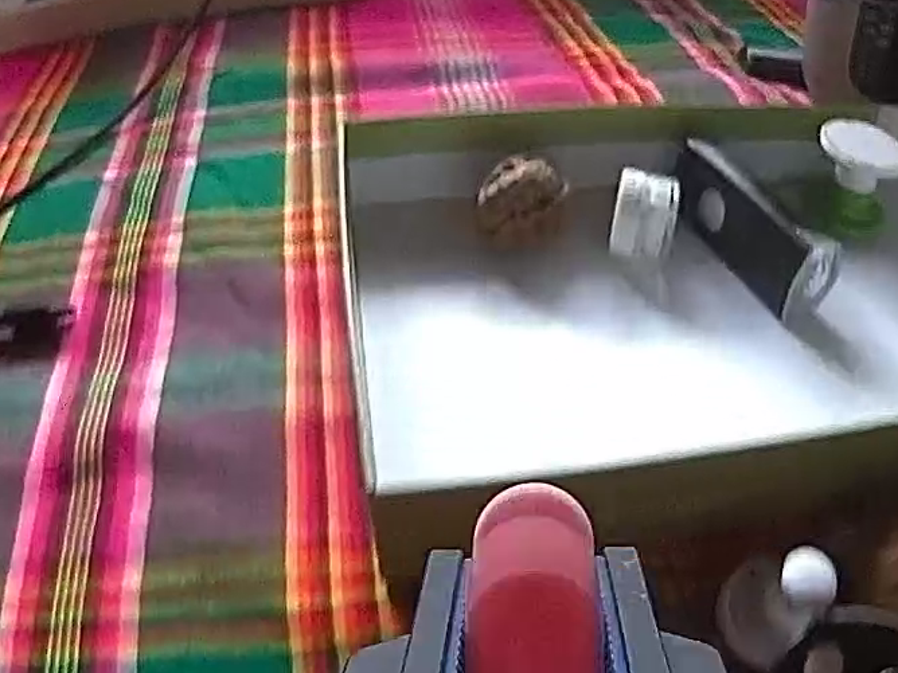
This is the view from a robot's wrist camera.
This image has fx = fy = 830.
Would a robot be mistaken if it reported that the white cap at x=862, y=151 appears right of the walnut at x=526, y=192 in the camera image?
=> no
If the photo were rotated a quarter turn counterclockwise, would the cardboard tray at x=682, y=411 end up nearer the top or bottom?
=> top
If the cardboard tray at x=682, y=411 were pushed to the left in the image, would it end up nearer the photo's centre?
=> yes
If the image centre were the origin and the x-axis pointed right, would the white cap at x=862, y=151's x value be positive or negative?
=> positive
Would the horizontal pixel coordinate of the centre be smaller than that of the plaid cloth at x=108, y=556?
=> no
